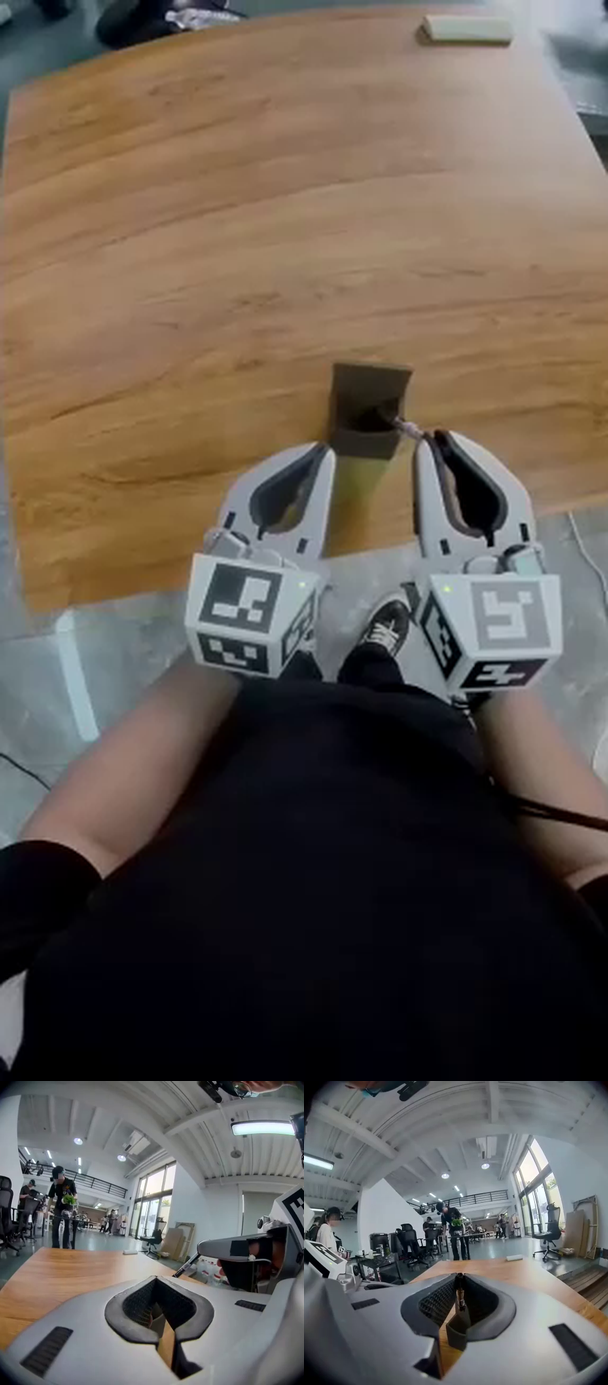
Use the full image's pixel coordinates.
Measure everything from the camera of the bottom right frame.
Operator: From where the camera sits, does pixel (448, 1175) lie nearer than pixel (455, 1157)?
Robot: No
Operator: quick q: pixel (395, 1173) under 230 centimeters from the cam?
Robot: No
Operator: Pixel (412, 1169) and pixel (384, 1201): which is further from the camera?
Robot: Pixel (412, 1169)
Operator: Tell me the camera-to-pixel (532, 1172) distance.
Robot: About 263 centimeters
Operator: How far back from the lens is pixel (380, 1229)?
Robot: About 278 centimeters
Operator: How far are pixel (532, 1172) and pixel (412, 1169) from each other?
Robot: About 689 centimeters
